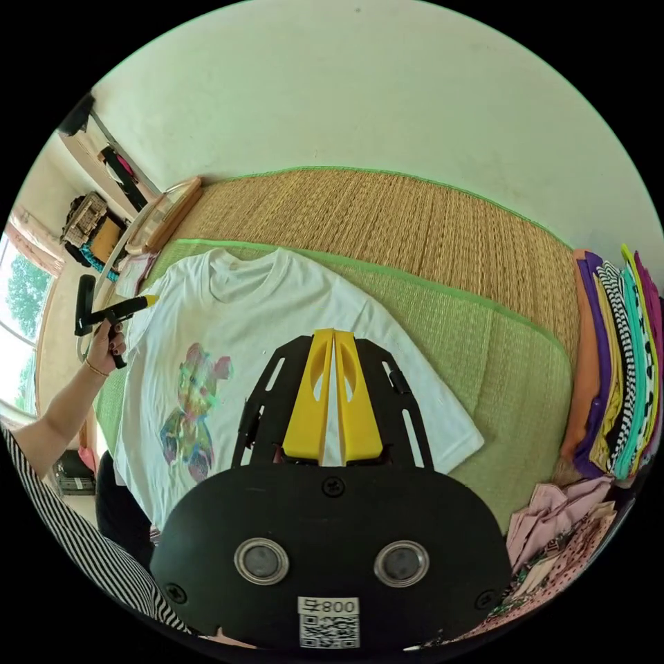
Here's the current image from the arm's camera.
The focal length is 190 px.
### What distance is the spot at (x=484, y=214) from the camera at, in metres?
0.251 metres.

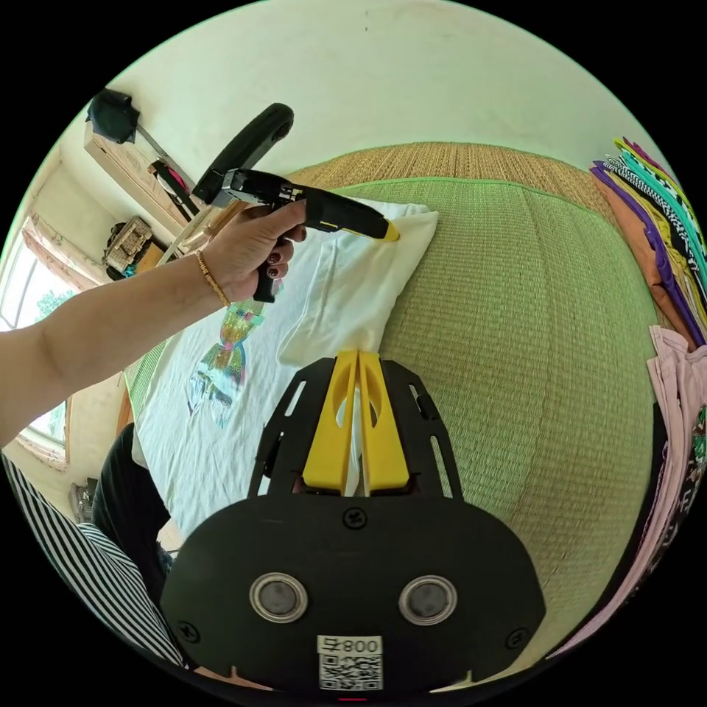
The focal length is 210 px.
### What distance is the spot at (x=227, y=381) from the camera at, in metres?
0.252 metres.

